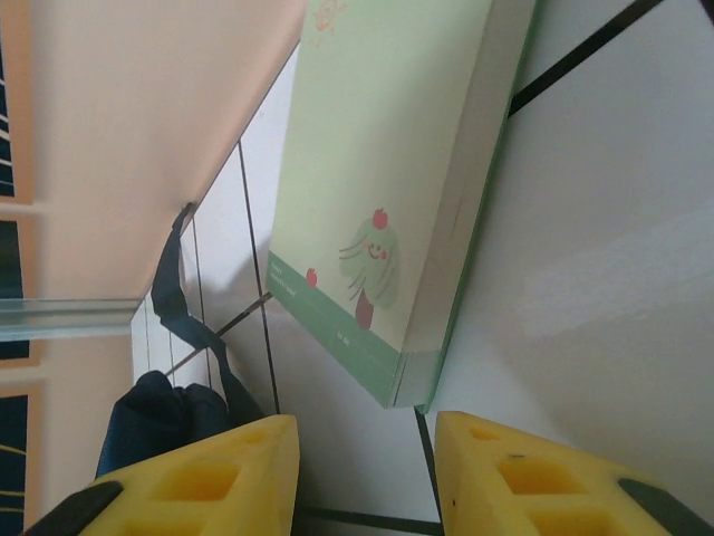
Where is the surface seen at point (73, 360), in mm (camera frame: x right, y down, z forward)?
(-363, 112, 558)

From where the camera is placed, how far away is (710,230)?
0.249 ft

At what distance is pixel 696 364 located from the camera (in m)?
0.077

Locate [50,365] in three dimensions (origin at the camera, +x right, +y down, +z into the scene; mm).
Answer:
(-383, 116, 546)

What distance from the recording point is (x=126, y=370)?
58.1cm

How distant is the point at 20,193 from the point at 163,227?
111 millimetres

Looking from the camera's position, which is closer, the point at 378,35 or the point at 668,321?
the point at 668,321

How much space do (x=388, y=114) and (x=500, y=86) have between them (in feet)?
0.106

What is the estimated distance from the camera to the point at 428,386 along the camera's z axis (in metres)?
0.126

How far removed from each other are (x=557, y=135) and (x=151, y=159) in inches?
11.55

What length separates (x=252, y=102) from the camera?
0.253 m

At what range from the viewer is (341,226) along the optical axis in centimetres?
14.0

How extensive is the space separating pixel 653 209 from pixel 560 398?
0.044 metres

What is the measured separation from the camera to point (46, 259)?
1.410 ft

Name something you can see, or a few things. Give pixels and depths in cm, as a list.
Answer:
- bag strap (179, 302): 33.9 cm

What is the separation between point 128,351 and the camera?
1.932ft

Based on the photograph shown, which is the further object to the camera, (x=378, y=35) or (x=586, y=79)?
(x=378, y=35)

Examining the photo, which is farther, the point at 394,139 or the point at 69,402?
the point at 69,402
